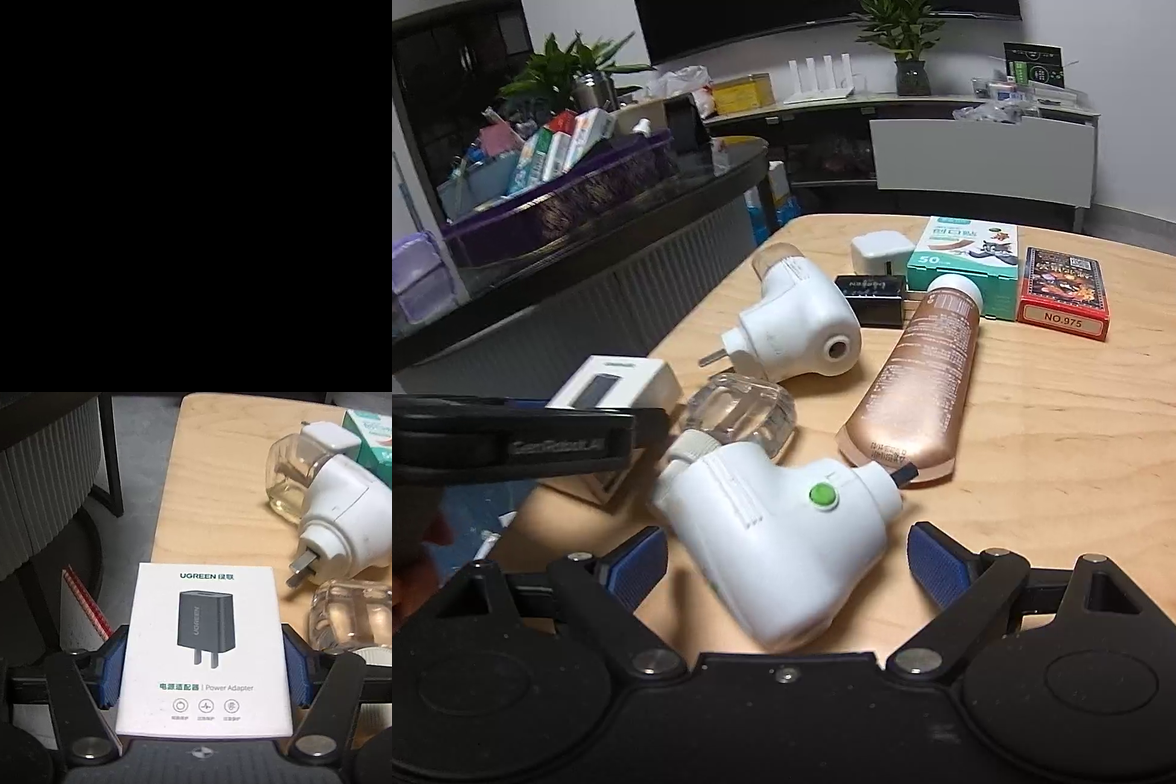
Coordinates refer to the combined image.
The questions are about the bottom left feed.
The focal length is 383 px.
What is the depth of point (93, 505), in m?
0.834
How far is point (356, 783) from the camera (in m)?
0.049
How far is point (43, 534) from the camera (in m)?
0.426
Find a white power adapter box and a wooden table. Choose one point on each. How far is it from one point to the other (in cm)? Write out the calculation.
White power adapter box: pixel (204, 647), depth ≈ 12.4 cm
Wooden table: pixel (223, 443), depth ≈ 34.7 cm
Offset across the image ≈ 13.1 cm
Depth offset = 34.7 - 12.4 = 22.3 cm
Total distance = sqrt(offset across the image^2 + depth offset^2) = sqrt(13.1^2 + 22.3^2) = 25.9 cm
